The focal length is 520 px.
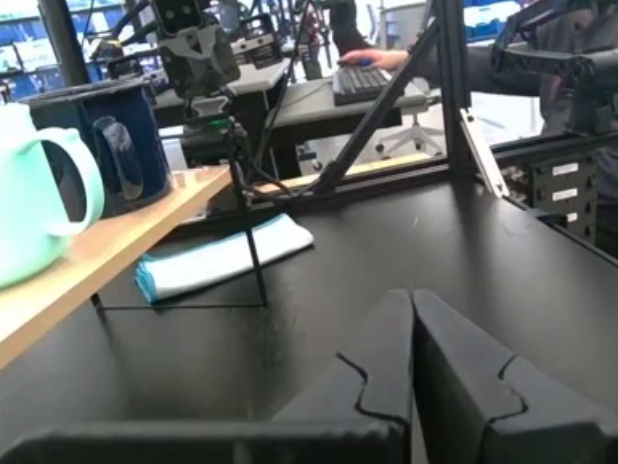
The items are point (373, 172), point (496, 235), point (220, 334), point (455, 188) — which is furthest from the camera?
point (373, 172)

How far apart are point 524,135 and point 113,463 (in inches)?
35.76

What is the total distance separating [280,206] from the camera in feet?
2.537

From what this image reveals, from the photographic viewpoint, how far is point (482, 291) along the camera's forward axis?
46.9cm

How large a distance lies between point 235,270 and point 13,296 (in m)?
0.317

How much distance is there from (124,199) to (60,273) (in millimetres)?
98

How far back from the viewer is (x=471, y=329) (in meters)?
0.082

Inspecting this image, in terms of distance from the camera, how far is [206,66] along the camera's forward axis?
50.8 centimetres

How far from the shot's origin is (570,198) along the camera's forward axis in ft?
2.668

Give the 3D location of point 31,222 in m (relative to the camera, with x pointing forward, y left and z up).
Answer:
(0.302, 0.151, 0.005)

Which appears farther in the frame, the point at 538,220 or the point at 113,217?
the point at 538,220

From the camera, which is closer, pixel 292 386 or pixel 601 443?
pixel 601 443

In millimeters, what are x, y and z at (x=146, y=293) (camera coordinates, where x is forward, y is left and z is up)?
(581, 173, -66)

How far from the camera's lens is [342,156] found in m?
0.780

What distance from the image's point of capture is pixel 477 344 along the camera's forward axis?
0.076 metres

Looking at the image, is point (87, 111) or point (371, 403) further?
point (87, 111)

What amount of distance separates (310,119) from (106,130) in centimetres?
77.1

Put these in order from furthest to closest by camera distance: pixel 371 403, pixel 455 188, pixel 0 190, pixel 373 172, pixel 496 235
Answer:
pixel 373 172 → pixel 455 188 → pixel 496 235 → pixel 0 190 → pixel 371 403

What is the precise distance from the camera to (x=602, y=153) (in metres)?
0.835

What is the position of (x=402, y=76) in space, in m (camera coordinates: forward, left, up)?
(0.735, -0.135, 0.224)

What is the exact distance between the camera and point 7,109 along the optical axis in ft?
0.985

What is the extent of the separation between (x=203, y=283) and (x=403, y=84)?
39.9 cm

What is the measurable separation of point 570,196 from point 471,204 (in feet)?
0.877
